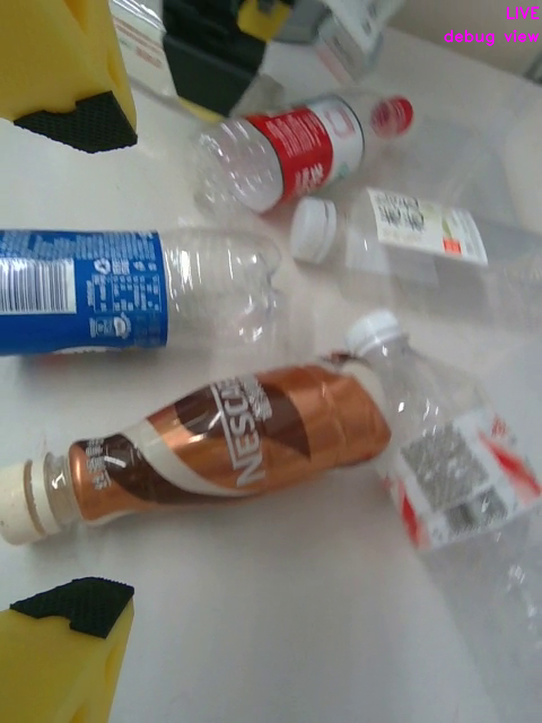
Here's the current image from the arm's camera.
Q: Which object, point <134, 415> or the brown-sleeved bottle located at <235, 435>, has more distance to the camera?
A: Point <134, 415>.
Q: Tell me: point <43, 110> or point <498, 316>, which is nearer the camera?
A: Point <43, 110>.
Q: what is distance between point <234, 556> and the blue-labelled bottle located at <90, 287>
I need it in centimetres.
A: About 13.9 cm.
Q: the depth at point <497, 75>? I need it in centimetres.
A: About 60.8 cm.
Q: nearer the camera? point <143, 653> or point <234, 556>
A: Point <143, 653>.
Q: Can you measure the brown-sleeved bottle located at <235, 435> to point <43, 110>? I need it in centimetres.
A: About 12.4 cm.
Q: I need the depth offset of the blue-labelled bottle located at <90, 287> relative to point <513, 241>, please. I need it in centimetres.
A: About -12.3 cm.
